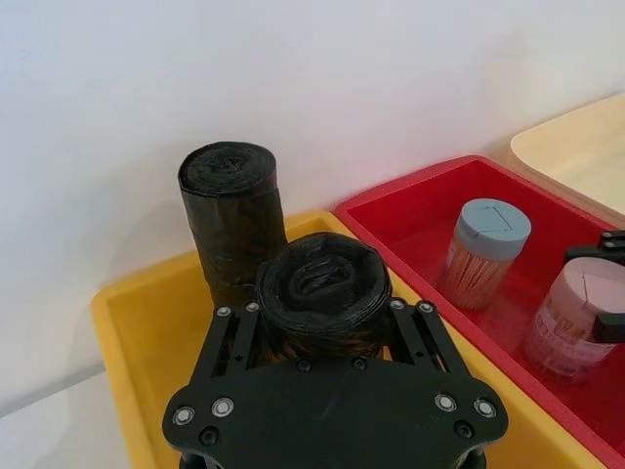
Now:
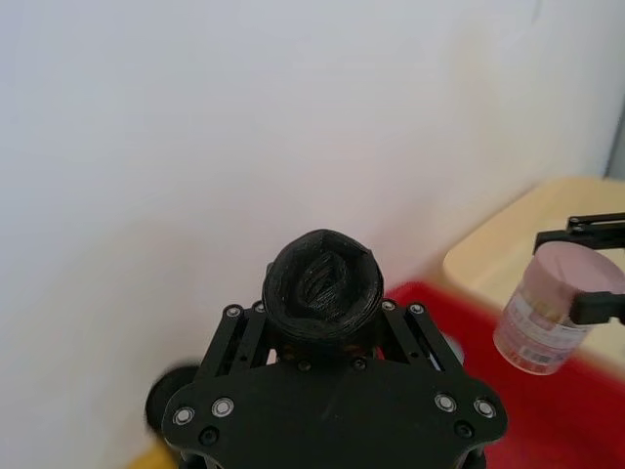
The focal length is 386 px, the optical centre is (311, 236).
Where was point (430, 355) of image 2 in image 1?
on the gripper
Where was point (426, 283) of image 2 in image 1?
[489, 159]
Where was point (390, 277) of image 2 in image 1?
[452, 146]
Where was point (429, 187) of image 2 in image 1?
[523, 45]
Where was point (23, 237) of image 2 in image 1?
out of view
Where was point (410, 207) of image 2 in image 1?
[497, 64]
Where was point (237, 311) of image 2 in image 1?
on the gripper
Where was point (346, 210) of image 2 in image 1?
[433, 36]
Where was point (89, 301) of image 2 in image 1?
[135, 25]
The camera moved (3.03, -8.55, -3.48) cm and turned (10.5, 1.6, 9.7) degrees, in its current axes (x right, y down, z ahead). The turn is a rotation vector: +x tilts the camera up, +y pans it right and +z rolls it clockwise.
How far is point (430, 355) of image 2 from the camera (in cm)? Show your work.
Same point in image 1: it moves with the camera, so can't triangulate
Depth by eye ≈ 13.9 cm
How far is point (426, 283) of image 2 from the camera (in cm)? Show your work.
Same point in image 1: (489, 159)
Lens distortion: small
Corrected for the turn = (489, 159) rotated by (-10.5, -1.6, -9.7) degrees = (463, 204)
Parallax in y = 204 - 283 = -79 px
Pixels from centre = 204 - 236 = -32 px
Depth = (focal length · move down - pixels from centre · move ahead) / parallax = (386 · (-8.55) - (-32) · (-3.48)) / (-79) = (-3300.3 - 111.36) / (-79) = -3411.66 / (-79) = 43.2 cm
